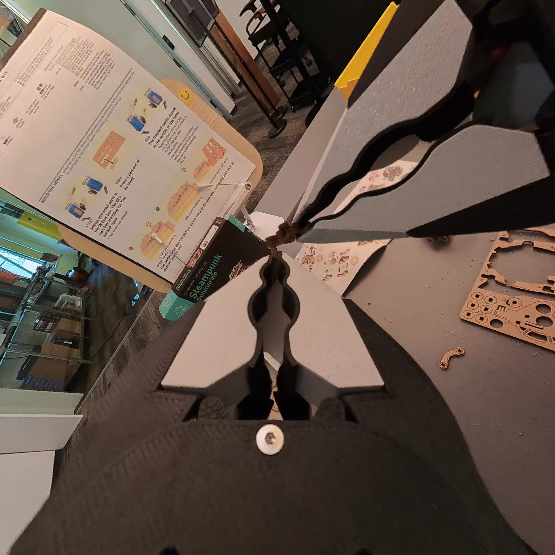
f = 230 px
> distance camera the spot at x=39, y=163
about 1.2 ft
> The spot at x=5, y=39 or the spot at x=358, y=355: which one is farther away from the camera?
the spot at x=5, y=39
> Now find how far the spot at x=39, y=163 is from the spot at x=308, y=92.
about 8.1 ft
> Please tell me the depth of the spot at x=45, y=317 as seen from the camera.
about 11.2 ft
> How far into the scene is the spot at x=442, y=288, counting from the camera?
about 1.0 ft
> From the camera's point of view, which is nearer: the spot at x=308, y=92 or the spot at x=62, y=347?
the spot at x=308, y=92
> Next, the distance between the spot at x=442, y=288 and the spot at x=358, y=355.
about 1.0 ft
